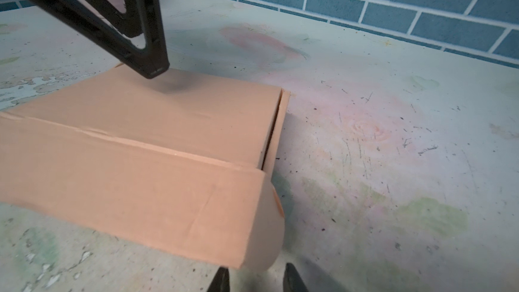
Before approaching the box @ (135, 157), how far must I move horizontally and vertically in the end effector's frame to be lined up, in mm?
55 left, then 46 up
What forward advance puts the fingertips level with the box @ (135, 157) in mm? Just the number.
21
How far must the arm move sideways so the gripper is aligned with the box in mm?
55 left
